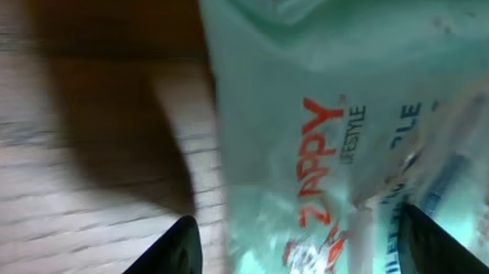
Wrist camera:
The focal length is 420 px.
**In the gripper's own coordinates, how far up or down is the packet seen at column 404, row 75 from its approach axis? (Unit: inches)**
up 1.4

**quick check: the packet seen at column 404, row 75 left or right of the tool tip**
right

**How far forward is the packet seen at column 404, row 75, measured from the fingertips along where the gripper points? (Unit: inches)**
0.6

